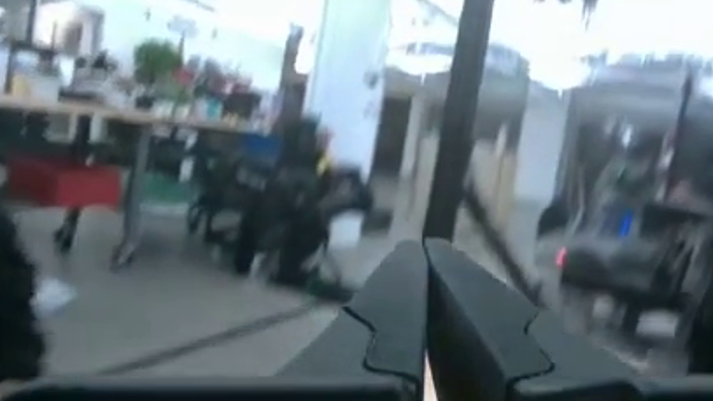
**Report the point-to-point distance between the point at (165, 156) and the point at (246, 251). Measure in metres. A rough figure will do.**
3.1 m

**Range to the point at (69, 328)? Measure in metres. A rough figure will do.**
2.5 m

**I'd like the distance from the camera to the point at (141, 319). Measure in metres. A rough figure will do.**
2.7 m

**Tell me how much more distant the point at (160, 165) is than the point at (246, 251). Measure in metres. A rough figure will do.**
2.9 m

